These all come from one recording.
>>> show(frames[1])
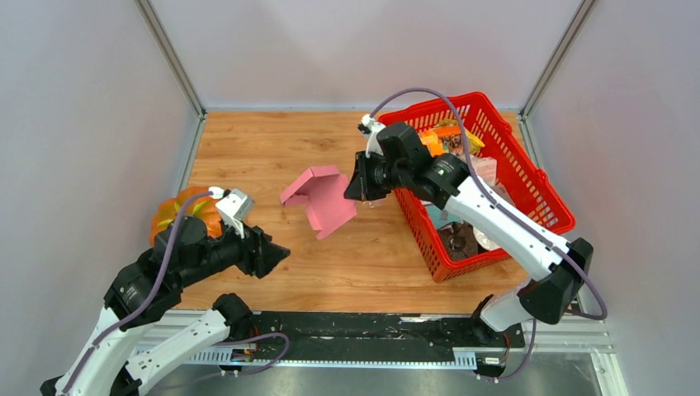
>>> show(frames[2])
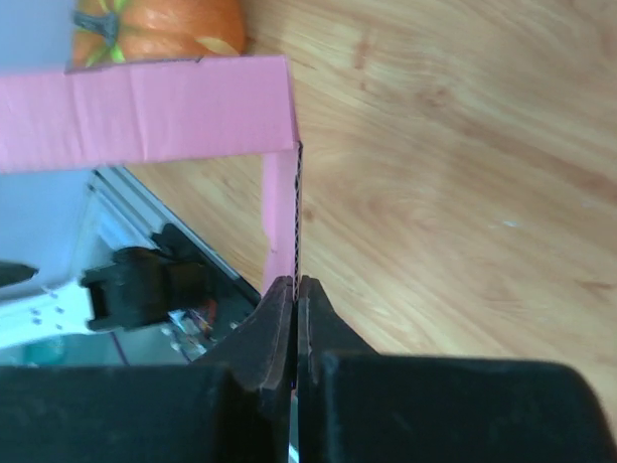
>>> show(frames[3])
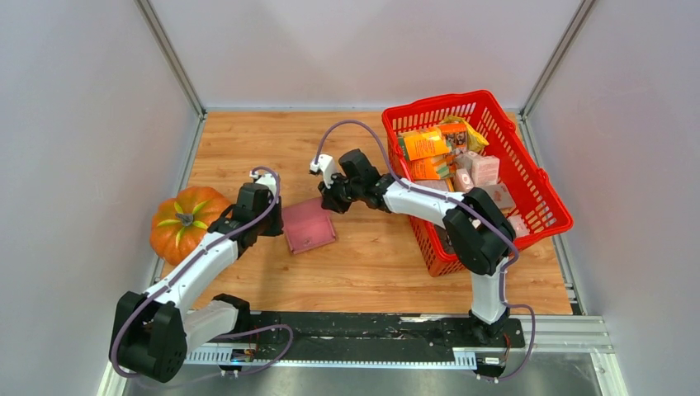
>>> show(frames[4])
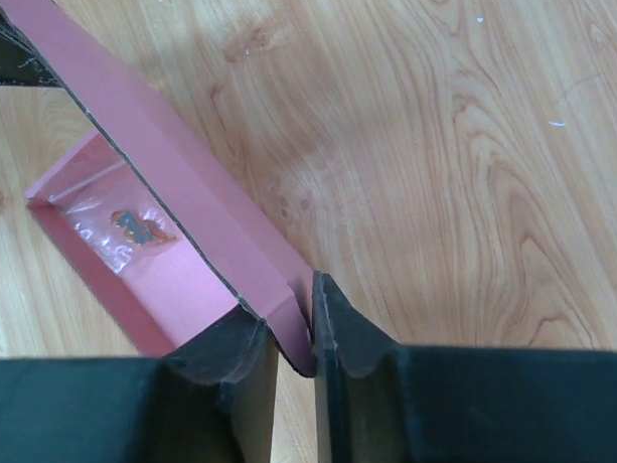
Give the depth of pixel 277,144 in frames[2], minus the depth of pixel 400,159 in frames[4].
-10.2 cm

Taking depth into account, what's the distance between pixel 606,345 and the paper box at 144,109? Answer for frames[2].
about 35.1 cm

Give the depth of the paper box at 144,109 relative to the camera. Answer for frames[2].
about 11.0 cm

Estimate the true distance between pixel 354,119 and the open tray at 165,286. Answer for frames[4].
about 13.1 cm

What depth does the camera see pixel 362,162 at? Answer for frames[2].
about 42.5 cm

